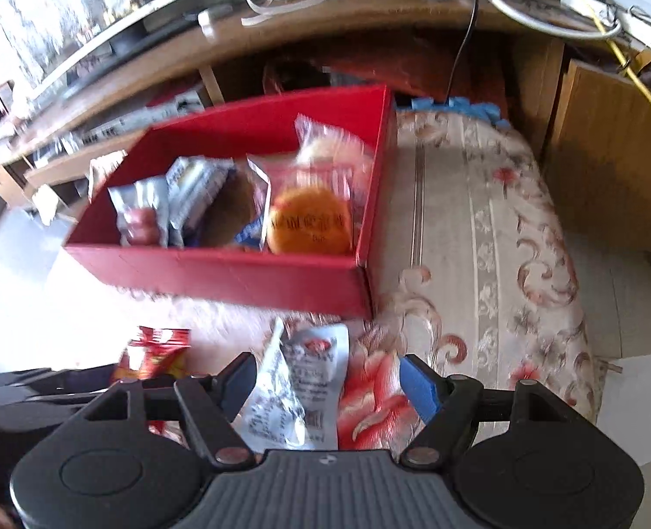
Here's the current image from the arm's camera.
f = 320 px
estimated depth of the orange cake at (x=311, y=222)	19 centimeters.
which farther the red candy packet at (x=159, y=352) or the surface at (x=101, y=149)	The surface at (x=101, y=149).
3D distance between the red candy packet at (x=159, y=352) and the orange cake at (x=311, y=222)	13 centimeters.
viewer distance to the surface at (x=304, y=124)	25 centimeters.
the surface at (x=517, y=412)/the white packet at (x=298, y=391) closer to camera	The surface at (x=517, y=412).
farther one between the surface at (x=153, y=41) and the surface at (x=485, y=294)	The surface at (x=153, y=41).
